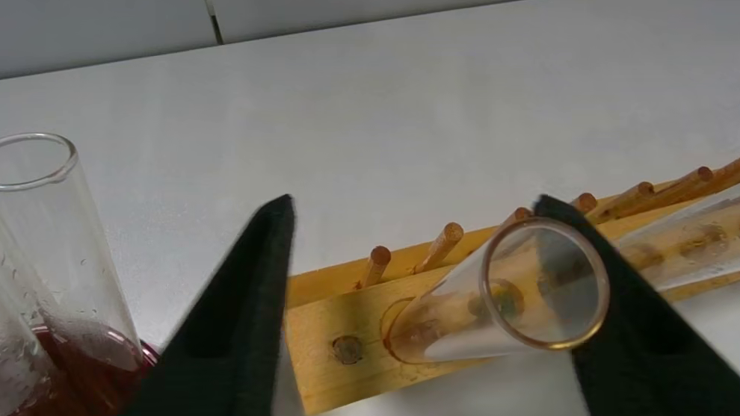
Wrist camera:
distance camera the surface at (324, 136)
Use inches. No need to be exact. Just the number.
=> 11
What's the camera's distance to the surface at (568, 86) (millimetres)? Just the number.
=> 309
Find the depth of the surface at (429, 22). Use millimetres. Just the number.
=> 319
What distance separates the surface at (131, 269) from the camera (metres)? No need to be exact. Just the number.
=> 0.24
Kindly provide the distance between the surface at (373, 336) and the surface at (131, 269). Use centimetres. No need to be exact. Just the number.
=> 15
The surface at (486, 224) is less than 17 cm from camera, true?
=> no
